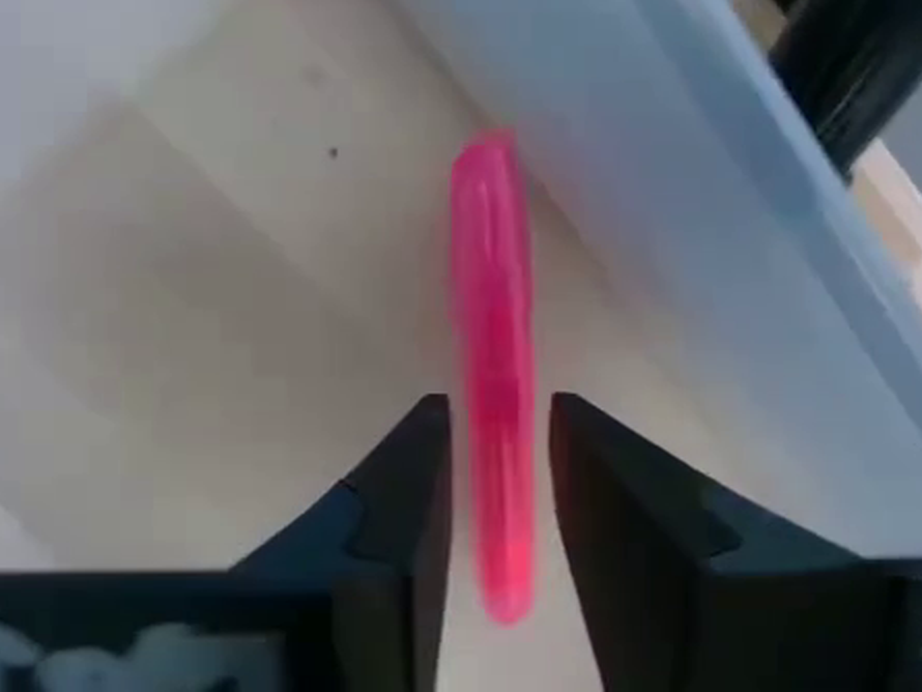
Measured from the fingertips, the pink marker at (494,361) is 1.6 centimeters away.
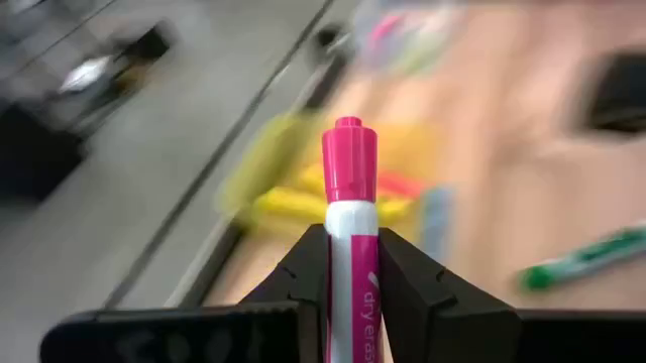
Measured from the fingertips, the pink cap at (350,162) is 2.9 centimeters away.
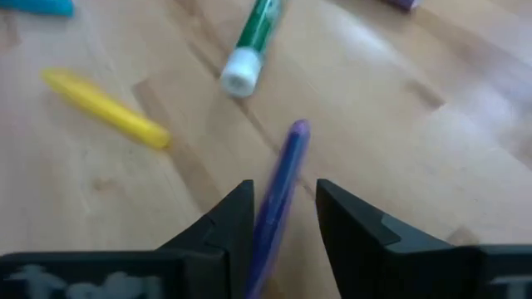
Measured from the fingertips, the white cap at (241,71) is 6.4 centimeters away.
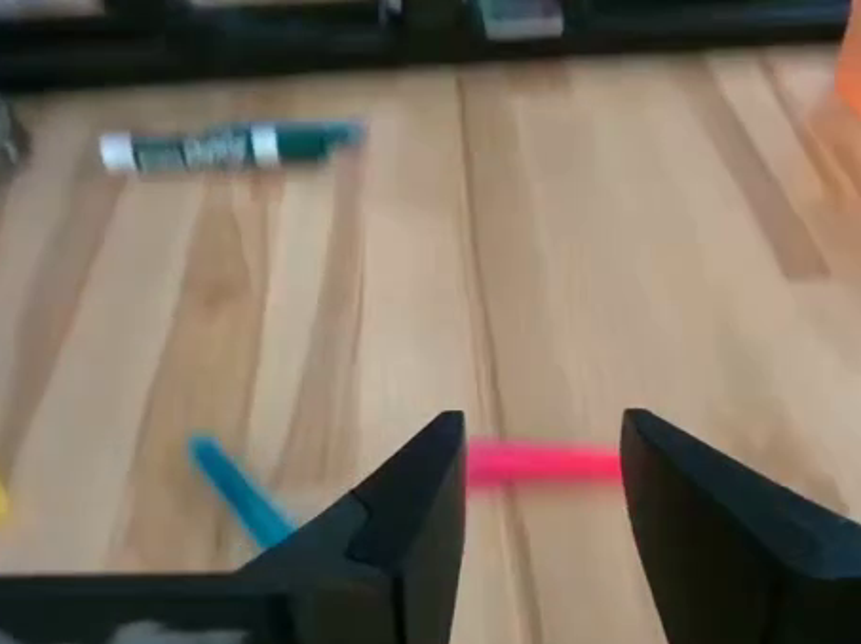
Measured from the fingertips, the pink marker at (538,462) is 12.0 centimeters away.
